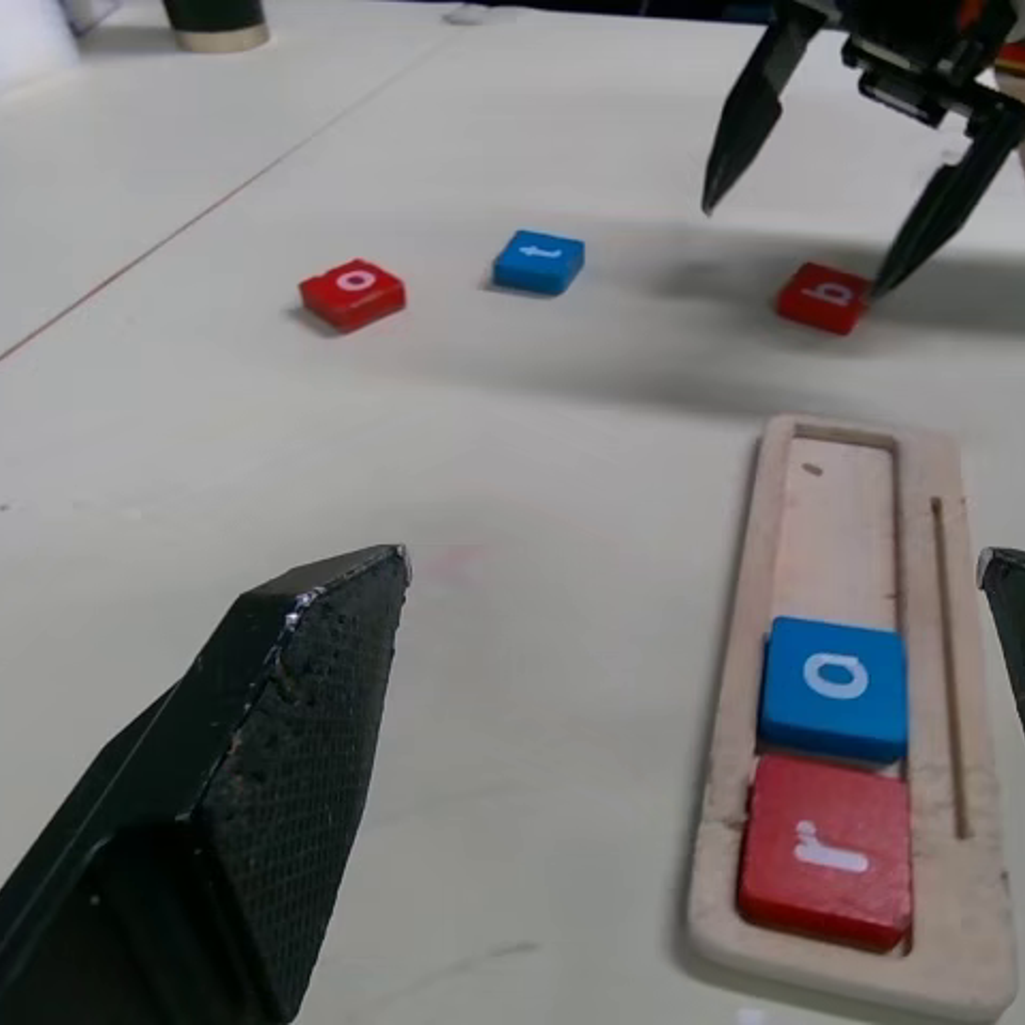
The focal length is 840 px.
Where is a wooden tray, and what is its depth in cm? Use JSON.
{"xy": [859, 539], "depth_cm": 24.6}
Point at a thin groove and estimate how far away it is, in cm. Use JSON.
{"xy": [940, 524], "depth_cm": 25.0}
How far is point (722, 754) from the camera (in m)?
0.192
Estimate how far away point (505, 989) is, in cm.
16.2
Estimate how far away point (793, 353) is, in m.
0.326
